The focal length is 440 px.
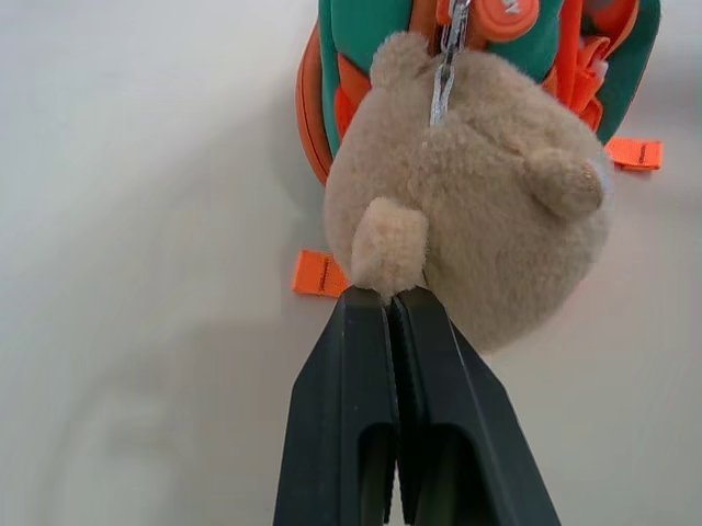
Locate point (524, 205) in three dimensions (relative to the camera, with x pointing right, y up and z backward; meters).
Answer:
(0.040, 0.014, -0.099)

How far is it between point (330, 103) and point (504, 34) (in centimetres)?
6.3

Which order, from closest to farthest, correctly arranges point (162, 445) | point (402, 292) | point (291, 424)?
point (291, 424) < point (402, 292) < point (162, 445)

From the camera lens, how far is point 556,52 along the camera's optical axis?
13.1cm

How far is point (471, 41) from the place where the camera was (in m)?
0.109

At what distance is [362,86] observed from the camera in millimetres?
129

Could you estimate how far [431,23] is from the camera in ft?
0.364

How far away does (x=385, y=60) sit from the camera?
11.0cm

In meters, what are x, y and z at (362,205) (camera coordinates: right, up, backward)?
(0.003, 0.015, -0.108)

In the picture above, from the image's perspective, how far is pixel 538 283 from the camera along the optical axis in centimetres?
10.3

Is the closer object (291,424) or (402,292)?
(291,424)

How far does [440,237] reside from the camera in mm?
100

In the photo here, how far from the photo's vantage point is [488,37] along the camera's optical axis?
0.108 m

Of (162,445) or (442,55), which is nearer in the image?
(442,55)

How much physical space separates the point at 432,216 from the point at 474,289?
0.021m

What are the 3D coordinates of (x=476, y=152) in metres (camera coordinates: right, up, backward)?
(0.029, 0.026, -0.099)

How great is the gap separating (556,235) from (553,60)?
6.9 cm

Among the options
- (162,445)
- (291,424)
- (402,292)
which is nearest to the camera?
(291,424)

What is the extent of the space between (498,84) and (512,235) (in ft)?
0.119

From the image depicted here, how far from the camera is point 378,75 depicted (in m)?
0.111

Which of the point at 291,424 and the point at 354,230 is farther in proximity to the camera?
the point at 354,230

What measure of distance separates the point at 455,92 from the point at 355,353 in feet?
0.231
